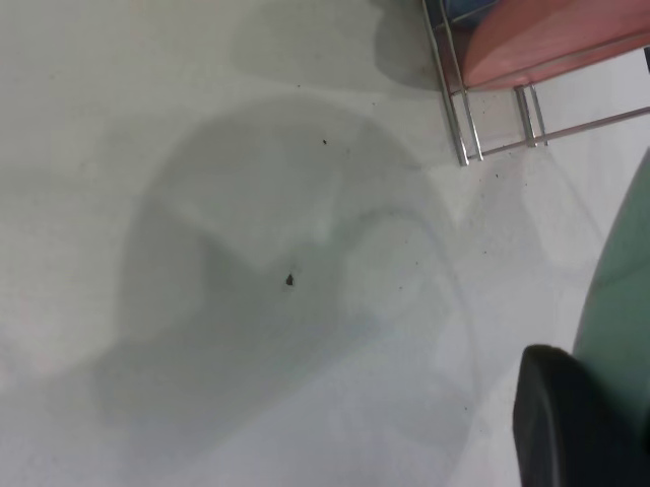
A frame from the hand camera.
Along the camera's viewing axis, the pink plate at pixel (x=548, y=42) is 25.2 cm out.
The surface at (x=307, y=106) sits 26.0 cm from the camera.
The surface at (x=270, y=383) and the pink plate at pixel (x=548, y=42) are 17.4 cm apart.
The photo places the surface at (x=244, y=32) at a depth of 24.0 cm.
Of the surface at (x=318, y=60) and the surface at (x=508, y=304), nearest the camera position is the surface at (x=318, y=60).
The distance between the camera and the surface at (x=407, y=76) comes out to 31.0 cm.
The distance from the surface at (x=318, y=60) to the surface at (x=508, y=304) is 17.7 cm.
